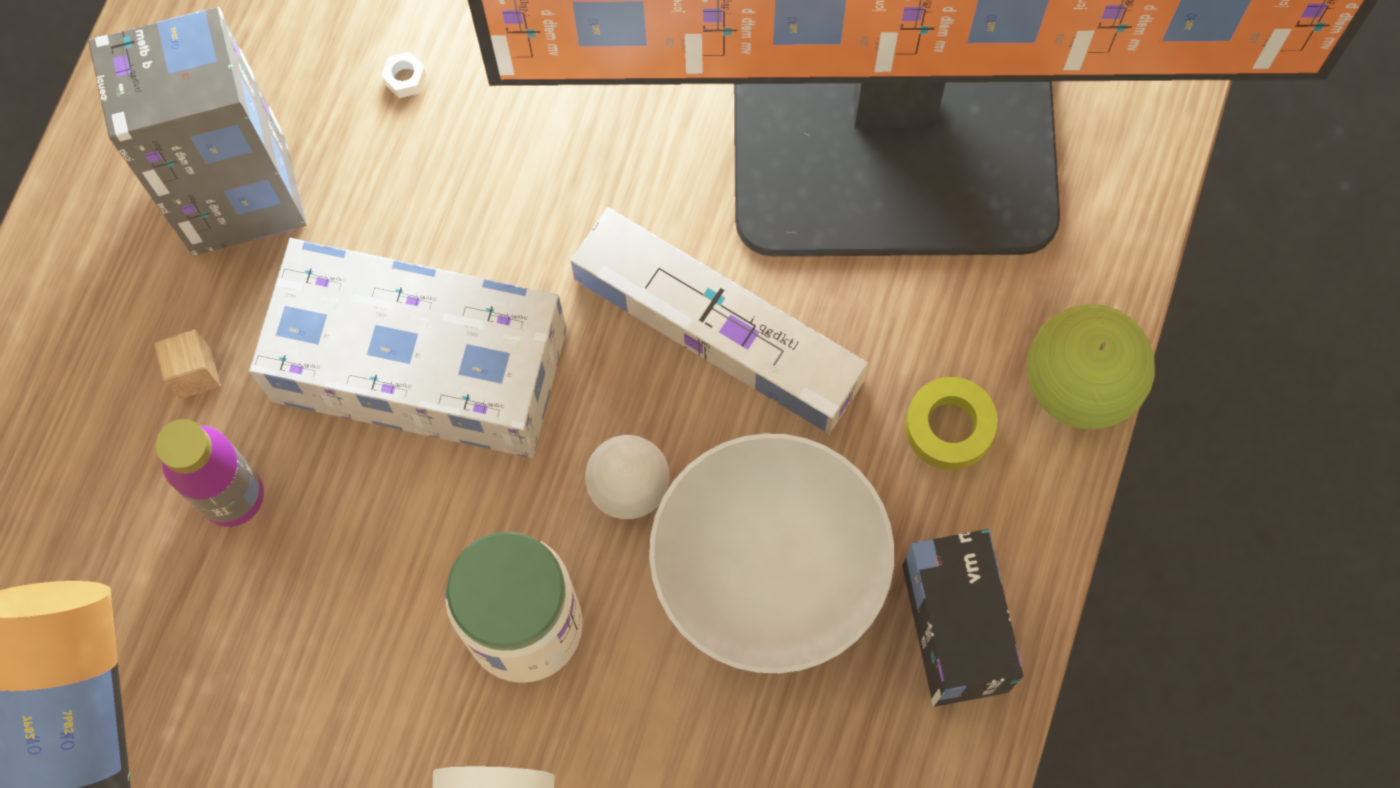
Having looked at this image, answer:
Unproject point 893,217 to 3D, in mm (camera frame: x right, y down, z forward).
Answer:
(131, -119, 1333)

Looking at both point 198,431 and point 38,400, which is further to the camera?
point 38,400

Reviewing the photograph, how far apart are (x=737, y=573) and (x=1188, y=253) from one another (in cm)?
113.0

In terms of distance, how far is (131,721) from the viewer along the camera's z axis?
1.249 m

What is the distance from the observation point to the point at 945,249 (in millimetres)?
1327

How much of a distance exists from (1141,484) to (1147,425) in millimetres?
68

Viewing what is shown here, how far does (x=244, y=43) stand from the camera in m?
1.388

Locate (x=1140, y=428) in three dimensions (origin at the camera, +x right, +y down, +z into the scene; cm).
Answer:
(48.5, 3.8, 217.0)

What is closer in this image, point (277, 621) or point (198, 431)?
point (198, 431)

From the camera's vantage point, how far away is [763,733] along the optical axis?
1.243 m

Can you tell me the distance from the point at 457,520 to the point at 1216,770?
1088mm

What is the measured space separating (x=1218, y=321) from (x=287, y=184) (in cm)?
124.8

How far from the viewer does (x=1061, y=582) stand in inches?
49.95

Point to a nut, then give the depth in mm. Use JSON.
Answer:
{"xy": [399, 65], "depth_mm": 1374}

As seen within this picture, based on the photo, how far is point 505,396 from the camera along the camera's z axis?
123.8 cm

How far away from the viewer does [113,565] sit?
1279 millimetres

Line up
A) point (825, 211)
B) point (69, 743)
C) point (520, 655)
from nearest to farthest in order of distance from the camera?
1. point (69, 743)
2. point (520, 655)
3. point (825, 211)

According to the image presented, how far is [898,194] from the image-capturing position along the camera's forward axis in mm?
1338
